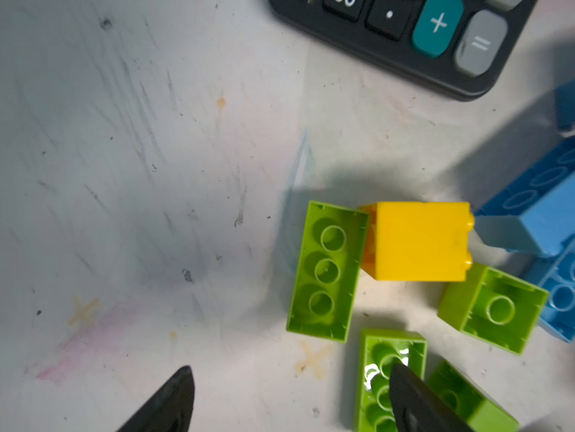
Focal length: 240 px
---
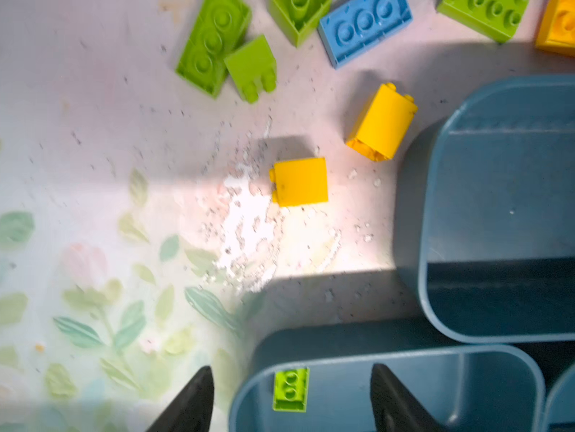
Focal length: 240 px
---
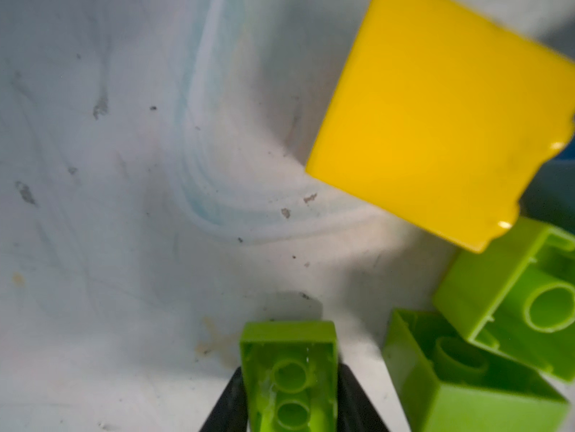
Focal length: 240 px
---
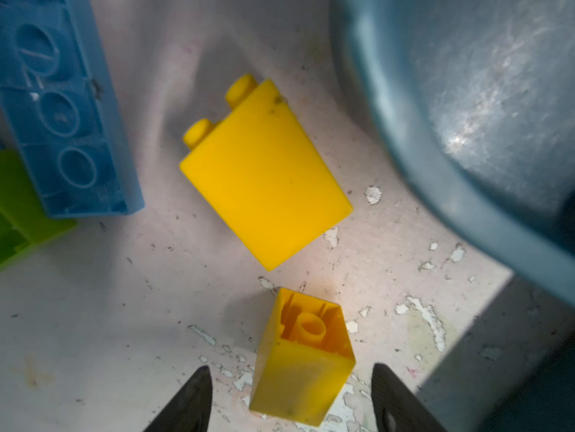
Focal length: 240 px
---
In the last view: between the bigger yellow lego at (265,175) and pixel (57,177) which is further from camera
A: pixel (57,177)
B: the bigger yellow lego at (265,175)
A
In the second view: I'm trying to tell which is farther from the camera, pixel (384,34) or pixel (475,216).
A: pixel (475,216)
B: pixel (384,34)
A
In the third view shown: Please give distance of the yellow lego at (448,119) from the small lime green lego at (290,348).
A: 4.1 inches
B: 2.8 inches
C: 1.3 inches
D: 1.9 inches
B
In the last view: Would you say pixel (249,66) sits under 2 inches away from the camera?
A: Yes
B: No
B
